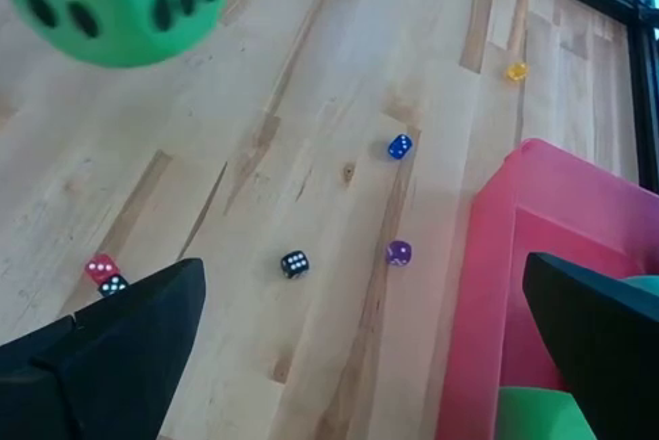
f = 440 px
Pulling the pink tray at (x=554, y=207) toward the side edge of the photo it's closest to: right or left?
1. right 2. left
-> 1. right
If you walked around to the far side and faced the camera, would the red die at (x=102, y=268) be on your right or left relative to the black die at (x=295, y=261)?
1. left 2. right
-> 2. right
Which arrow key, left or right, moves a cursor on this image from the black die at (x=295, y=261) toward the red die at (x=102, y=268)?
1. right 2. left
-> 2. left
